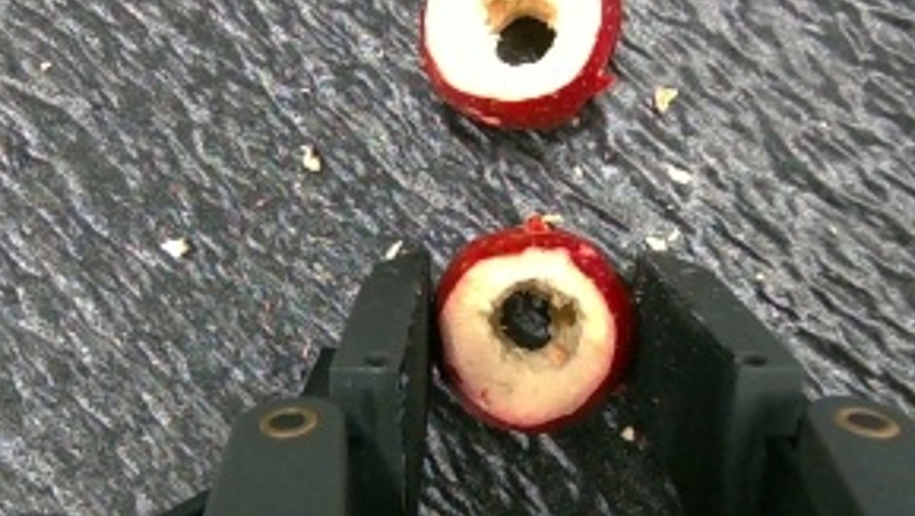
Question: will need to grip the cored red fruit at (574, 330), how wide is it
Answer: roughly 2.4 cm

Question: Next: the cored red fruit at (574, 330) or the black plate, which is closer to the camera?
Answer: the cored red fruit

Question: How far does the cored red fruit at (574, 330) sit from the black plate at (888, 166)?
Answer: roughly 6.1 cm

